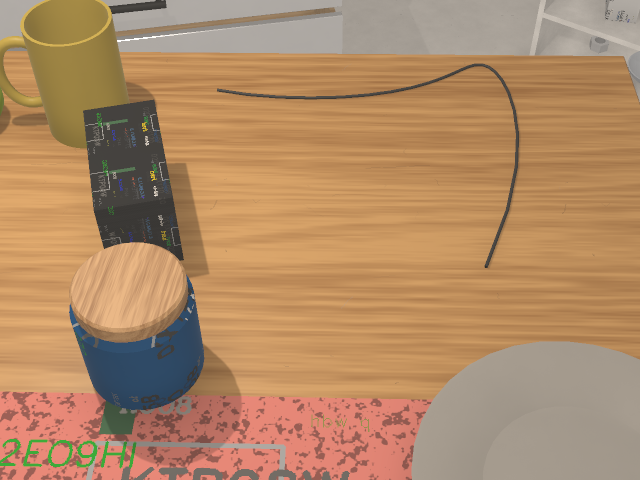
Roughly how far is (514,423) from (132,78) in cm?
52.0

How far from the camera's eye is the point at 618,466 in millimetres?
621

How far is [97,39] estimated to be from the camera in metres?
0.777

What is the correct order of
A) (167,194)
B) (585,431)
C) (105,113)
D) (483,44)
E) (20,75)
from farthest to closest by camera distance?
(483,44) → (20,75) → (105,113) → (167,194) → (585,431)

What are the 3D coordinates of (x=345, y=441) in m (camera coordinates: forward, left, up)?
(0.640, -0.018, -0.142)

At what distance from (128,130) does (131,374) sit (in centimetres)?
22.9

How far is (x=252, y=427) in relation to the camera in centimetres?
64.7

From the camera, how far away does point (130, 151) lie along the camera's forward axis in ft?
2.408

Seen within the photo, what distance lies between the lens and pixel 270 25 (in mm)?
1347

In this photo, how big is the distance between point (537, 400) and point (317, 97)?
38.5cm

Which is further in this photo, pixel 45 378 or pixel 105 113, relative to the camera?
pixel 105 113

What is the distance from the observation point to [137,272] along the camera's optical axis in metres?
0.619

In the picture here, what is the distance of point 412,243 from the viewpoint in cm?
76.7

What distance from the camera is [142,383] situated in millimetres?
626

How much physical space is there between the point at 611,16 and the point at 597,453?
1.517 m

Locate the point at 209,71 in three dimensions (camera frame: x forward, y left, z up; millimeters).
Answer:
(927, 113, 172)

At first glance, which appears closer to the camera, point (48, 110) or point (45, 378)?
point (45, 378)
